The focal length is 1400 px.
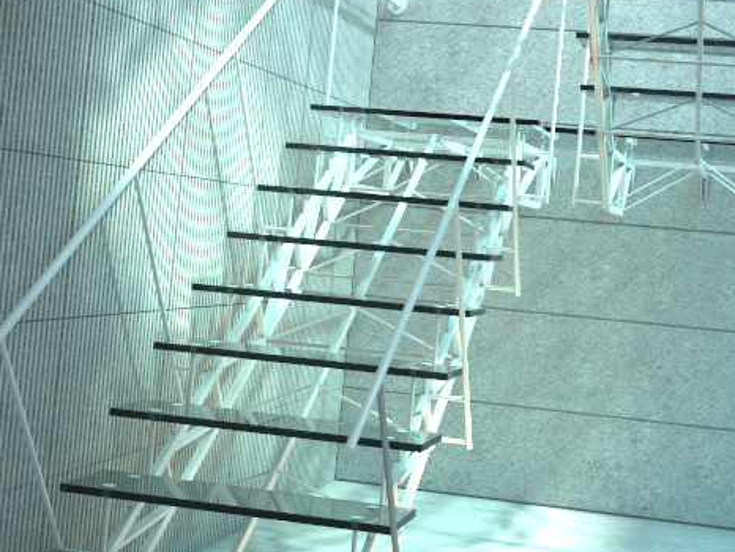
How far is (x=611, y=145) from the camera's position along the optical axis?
4883 mm

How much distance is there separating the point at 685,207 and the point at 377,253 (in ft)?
5.97

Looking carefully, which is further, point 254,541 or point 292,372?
point 292,372

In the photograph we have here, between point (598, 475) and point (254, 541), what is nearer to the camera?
point (254, 541)

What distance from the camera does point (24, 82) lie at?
331 centimetres

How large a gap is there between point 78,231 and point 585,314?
292 centimetres

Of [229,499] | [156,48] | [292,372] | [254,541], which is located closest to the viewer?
[229,499]

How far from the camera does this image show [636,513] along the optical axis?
5828 millimetres

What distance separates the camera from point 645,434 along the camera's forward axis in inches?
229

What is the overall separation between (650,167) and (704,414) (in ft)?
3.43

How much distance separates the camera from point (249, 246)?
4.87 metres

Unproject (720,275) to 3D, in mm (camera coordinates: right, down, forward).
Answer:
(1463, -1, 5726)

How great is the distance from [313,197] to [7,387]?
65.1 inches

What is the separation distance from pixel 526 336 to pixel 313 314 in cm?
94

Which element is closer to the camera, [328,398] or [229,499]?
[229,499]

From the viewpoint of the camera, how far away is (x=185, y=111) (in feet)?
13.0

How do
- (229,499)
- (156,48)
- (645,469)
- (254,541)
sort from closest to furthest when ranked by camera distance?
(229,499), (156,48), (254,541), (645,469)

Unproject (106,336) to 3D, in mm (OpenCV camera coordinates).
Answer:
(-704, 161, 3872)

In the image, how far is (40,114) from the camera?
3.40 meters

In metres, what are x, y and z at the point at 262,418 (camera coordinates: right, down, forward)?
(-0.27, 0.37, 3.72)

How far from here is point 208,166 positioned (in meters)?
4.45

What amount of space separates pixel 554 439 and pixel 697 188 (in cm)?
122

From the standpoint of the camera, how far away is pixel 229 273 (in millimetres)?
4712
